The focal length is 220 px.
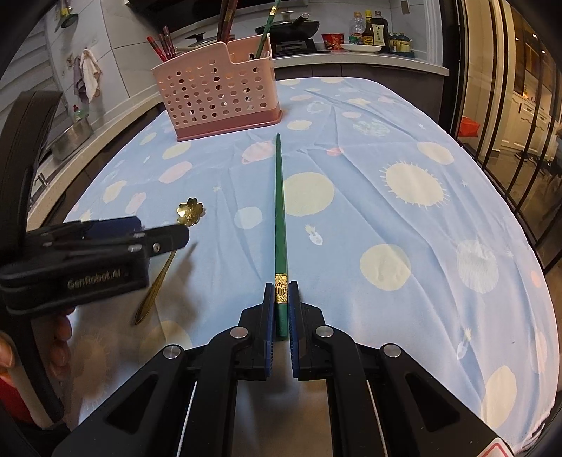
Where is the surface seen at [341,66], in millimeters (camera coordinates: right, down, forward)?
(233, -667, 639)

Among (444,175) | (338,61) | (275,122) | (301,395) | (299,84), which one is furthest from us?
(338,61)

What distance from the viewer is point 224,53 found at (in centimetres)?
20.6

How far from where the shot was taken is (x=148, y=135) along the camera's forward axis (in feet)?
1.338

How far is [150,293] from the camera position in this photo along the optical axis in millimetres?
139

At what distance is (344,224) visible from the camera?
0.508 ft

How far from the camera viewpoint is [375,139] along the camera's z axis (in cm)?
23.0

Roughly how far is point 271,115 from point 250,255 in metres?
0.237

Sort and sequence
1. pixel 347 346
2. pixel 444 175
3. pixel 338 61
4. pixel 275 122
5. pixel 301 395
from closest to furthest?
pixel 347 346 → pixel 301 395 → pixel 444 175 → pixel 275 122 → pixel 338 61

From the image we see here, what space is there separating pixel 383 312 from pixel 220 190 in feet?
0.572

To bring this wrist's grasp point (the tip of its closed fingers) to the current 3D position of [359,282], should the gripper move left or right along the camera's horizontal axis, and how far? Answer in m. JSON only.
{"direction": "right", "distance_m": 0.046}

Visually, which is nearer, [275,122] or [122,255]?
[122,255]

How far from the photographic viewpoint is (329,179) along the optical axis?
19.0 cm

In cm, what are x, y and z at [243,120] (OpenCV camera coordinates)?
(-5.8, -17.4, 29.1)

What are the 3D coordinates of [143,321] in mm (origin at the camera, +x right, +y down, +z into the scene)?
(-100, 61, 125)

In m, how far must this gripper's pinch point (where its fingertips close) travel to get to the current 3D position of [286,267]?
0.019

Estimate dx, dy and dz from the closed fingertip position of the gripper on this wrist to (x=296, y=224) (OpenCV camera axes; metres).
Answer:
(0.009, -0.045, 0.033)

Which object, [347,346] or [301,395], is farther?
[301,395]

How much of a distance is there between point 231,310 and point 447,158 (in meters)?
0.277

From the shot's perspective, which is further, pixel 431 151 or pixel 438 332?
pixel 431 151

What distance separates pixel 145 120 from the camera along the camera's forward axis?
2.179 ft

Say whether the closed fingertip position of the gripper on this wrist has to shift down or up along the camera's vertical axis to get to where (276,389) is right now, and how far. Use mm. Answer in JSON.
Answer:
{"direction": "down", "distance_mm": 42}

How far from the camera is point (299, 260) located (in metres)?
0.142

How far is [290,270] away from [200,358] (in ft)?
0.271

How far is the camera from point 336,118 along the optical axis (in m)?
0.280

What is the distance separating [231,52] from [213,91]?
81mm

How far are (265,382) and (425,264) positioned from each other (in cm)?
12.2
